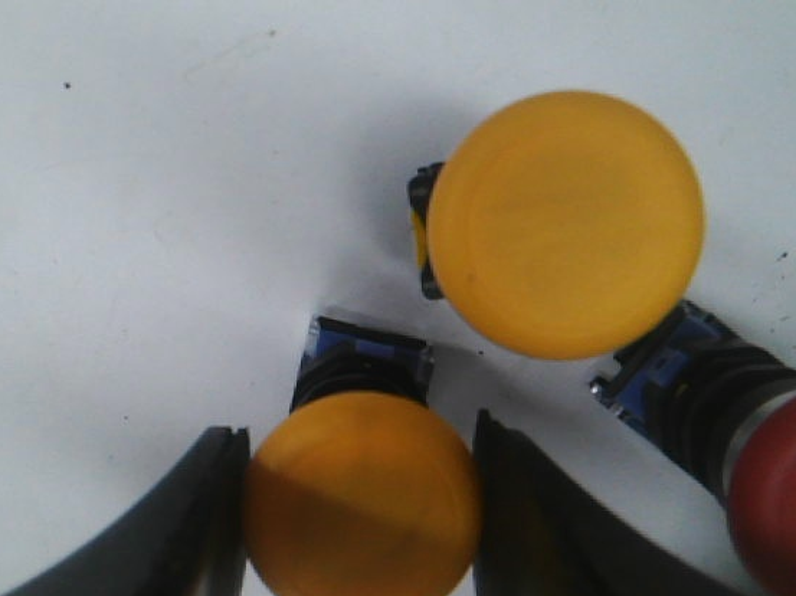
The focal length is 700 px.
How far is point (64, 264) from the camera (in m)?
0.183
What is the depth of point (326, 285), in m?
0.179
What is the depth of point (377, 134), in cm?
17.3
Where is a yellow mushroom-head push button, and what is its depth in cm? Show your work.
Pixel: (566, 216)
Endpoints: (469, 322), (664, 128)
Apparent span = √((664 − 469)² + (322 − 128)²) = 275 px
Real span ≈ 3.8 cm
Depth = focal length × real span / apparent span = 700 × 3.8 / 275 = 9.7 cm
